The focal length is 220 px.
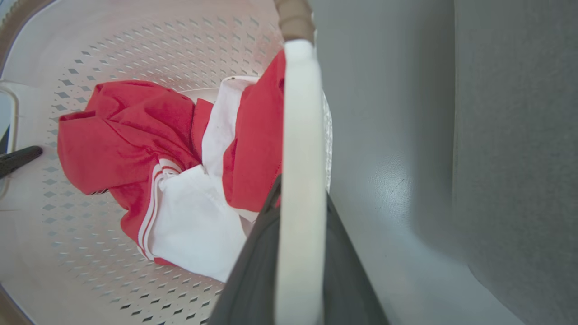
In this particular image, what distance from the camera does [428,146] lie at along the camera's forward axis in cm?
25.0

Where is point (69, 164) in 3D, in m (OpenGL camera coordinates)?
(-0.187, -0.002, -0.182)

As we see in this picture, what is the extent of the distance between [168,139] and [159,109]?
0.102 feet

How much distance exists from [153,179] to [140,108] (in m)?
0.065

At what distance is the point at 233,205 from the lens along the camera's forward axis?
15.6cm

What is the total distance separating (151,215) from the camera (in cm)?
18.0

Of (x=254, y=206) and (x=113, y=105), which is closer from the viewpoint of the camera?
(x=254, y=206)

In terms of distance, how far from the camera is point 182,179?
17.2 centimetres

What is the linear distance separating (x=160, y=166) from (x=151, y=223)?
0.047 meters

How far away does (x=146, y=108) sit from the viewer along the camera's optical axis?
0.194 m

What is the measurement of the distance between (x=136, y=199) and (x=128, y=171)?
2.6 centimetres

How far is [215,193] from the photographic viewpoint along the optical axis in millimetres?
169

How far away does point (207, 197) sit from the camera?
0.556 ft

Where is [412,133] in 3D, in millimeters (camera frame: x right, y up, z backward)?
(141, 32, -251)

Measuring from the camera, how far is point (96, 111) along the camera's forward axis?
0.636ft

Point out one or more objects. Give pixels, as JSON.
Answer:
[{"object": "sofa", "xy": [519, 136]}]
